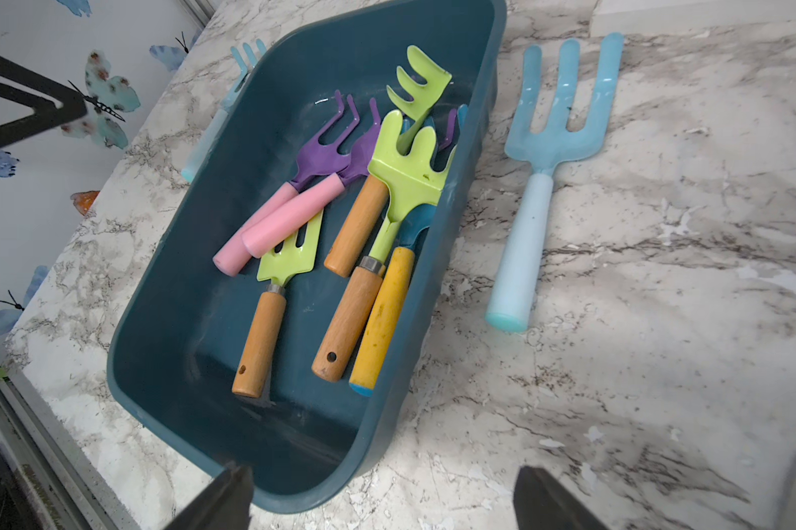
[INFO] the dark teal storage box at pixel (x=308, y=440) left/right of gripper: left
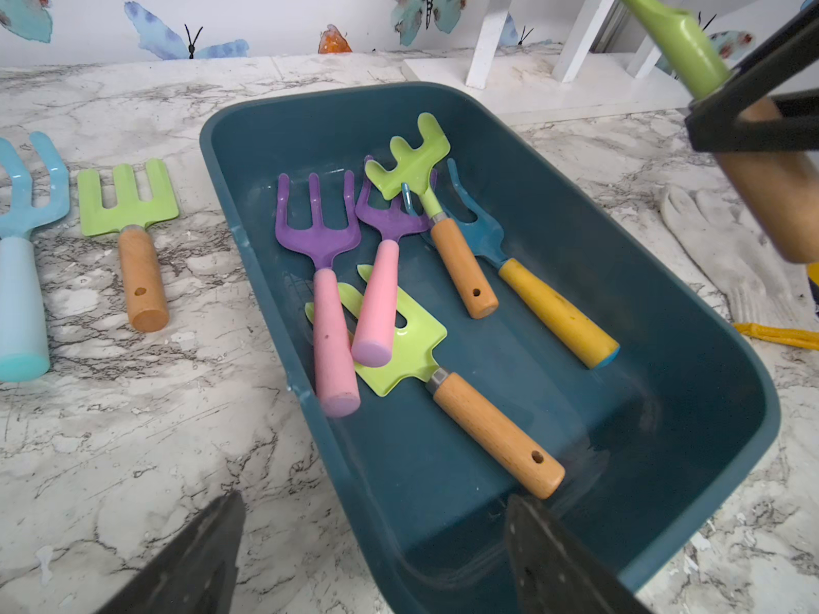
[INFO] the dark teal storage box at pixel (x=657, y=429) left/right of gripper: right
